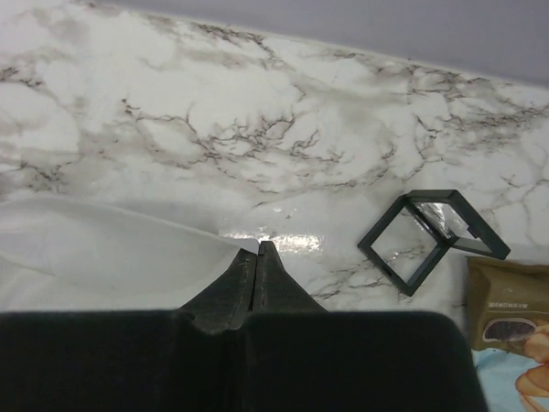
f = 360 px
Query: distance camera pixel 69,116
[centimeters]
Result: 28.7 centimeters.
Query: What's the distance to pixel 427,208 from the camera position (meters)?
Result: 0.326 meters.
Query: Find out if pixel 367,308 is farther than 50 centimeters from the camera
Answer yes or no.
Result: No.
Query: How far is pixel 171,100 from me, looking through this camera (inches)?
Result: 12.1 inches.
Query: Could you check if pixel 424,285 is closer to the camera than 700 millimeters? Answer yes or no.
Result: Yes.
